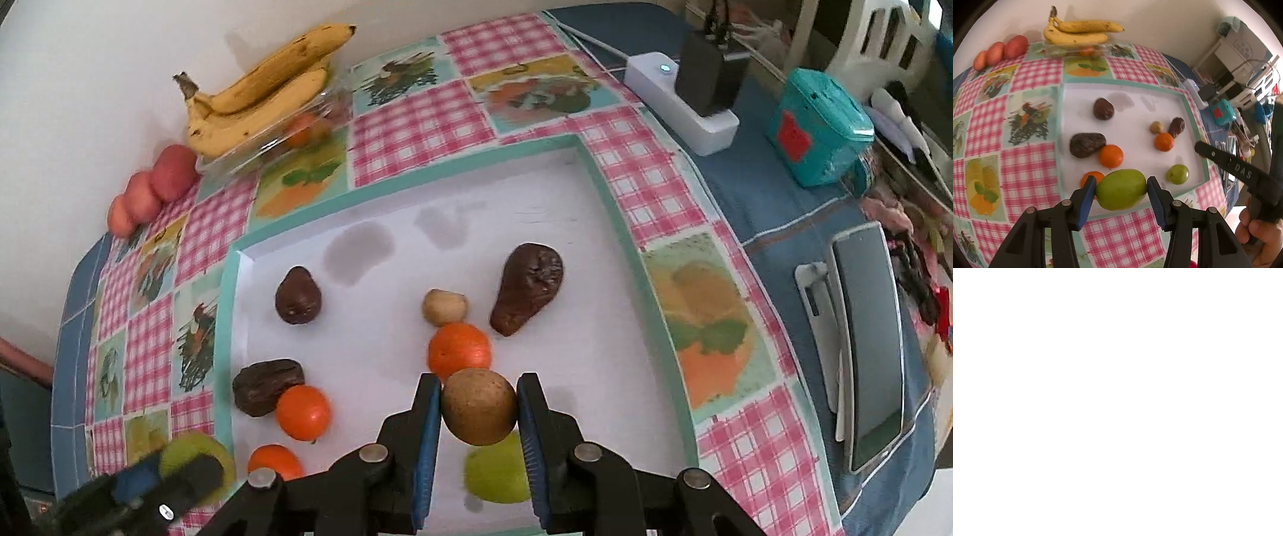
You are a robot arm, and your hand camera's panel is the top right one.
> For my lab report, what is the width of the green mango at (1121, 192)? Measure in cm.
roughly 4.8 centimeters
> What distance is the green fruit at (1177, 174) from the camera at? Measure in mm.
199 millimeters.
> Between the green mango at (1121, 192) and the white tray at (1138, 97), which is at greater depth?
The white tray is the farther one.
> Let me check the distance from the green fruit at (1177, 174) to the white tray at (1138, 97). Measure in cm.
Around 17.9 centimeters, point to point.
